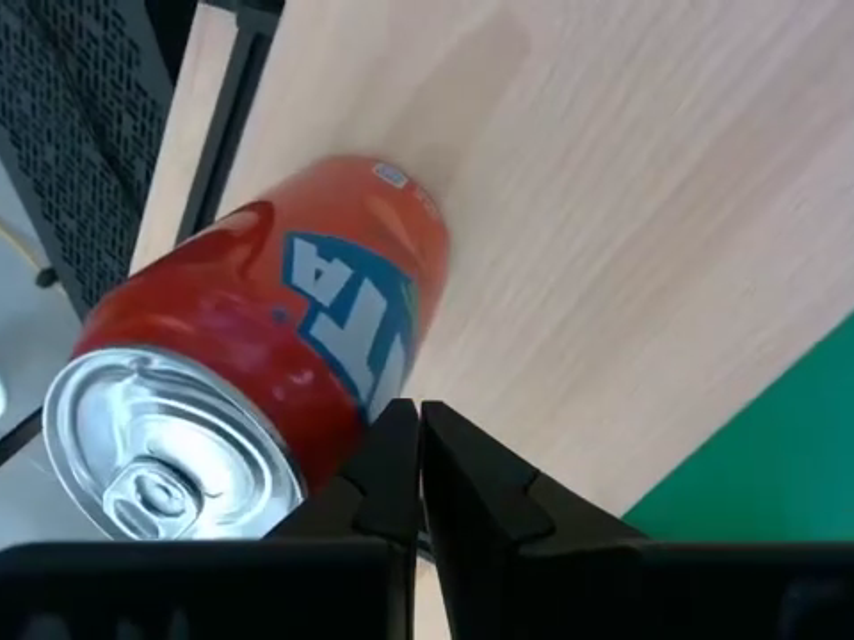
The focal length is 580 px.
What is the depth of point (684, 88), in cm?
15.0
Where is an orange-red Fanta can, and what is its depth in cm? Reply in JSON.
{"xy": [255, 377], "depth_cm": 10.3}
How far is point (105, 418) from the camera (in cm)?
11.5
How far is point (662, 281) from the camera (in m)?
0.174
